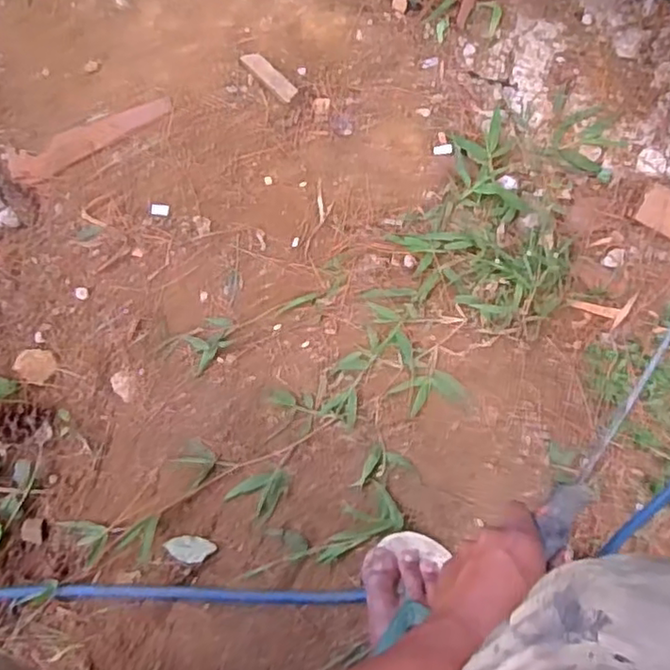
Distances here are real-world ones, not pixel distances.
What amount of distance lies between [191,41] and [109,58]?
0.329 ft

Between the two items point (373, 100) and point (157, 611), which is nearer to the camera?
point (157, 611)

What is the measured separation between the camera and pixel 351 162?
71.2 centimetres

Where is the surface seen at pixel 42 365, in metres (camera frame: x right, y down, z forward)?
(-0.321, 0.033, 0.704)

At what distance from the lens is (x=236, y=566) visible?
0.65 meters

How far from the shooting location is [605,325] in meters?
0.68

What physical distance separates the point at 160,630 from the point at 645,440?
0.53 metres

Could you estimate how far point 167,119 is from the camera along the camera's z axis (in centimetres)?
70.9

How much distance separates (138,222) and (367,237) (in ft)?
0.85

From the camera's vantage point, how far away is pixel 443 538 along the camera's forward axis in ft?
2.09

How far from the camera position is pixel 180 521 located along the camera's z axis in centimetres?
65.9

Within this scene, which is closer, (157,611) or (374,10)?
(157,611)

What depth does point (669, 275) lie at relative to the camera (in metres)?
0.69

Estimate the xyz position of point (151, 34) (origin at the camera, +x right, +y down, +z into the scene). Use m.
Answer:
(-0.209, -0.343, 0.713)

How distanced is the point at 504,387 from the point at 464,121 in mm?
304

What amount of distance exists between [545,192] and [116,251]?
48.4 centimetres

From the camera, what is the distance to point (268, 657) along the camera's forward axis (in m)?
0.63

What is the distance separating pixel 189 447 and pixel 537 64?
57.2cm

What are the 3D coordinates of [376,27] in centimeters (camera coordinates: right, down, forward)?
(4.8, -35.5, 72.2)

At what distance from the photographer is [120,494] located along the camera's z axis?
2.210 ft
